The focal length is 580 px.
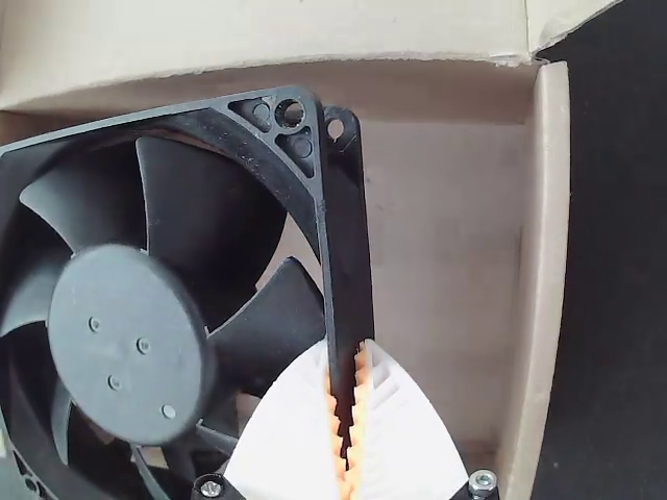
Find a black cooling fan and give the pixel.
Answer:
(156,313)

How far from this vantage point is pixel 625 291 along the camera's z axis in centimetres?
18.8

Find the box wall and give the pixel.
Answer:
(541, 271)

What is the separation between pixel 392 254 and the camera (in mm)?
219

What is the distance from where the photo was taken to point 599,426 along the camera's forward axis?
0.194 metres

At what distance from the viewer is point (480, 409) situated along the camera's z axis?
215 mm

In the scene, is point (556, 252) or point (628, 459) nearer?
point (556, 252)

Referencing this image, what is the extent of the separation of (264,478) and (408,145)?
145 mm

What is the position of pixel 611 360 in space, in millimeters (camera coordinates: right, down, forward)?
(102, 37, 191)

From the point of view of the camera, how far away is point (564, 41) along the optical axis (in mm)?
188

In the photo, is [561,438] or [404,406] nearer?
[404,406]

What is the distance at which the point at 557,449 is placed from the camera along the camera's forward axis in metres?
0.199

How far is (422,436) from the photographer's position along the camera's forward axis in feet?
0.365

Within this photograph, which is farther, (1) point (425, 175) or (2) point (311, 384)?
(1) point (425, 175)

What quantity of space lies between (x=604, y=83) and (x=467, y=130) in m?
0.059

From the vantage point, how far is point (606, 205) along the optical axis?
189 millimetres

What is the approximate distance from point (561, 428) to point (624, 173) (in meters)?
0.100

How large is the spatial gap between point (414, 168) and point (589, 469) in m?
0.139

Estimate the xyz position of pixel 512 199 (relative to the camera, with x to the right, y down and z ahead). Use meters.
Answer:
(0.063, -0.023, 0.203)
